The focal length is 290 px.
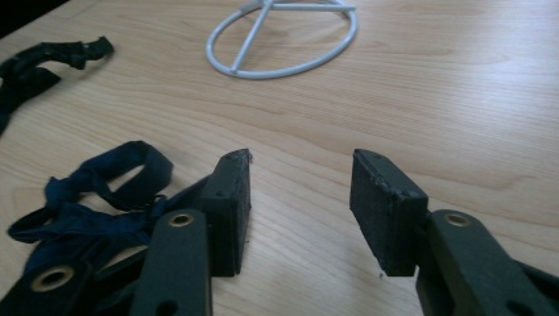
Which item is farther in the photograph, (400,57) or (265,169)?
(400,57)

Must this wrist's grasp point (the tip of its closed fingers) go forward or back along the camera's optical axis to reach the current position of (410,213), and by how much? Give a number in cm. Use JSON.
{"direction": "back", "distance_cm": 3.9}

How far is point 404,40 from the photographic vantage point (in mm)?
219

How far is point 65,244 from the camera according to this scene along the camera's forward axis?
0.459 ft

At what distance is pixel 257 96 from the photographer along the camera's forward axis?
0.210m

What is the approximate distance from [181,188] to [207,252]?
11.7cm

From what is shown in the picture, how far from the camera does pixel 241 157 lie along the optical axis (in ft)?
0.331

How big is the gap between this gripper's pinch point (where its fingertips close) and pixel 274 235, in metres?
0.042

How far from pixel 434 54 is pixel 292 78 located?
10.2cm

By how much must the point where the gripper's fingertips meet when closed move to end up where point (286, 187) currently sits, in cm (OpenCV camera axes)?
(-0.4, 0.8, 4.5)

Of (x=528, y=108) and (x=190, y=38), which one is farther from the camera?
(x=190, y=38)

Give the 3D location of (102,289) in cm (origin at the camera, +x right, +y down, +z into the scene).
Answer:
(-3.8, 2.8, 6.2)

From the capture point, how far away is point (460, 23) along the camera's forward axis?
21.8 centimetres

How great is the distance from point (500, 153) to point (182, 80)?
22.8 cm

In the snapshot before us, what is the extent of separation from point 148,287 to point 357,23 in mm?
258

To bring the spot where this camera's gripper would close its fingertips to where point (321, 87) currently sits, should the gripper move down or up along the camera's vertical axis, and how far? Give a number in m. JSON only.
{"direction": "up", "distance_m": 0.059}

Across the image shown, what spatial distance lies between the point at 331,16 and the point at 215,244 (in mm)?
249

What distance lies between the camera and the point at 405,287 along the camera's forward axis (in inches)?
4.56

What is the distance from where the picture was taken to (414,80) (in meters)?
0.189

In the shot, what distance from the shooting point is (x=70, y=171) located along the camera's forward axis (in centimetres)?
19.9

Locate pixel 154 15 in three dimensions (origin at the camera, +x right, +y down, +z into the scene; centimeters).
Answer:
(-15.1, -17.6, 34.7)

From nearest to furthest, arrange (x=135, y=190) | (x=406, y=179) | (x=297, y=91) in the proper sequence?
1. (x=406, y=179)
2. (x=135, y=190)
3. (x=297, y=91)

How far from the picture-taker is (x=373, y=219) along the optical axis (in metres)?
0.086

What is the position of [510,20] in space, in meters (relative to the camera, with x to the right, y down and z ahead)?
(0.171, -0.102, 0.208)

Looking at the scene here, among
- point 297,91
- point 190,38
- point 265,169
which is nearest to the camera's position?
point 265,169

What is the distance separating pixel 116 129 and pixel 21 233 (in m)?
0.096

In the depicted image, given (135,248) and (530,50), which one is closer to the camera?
(135,248)
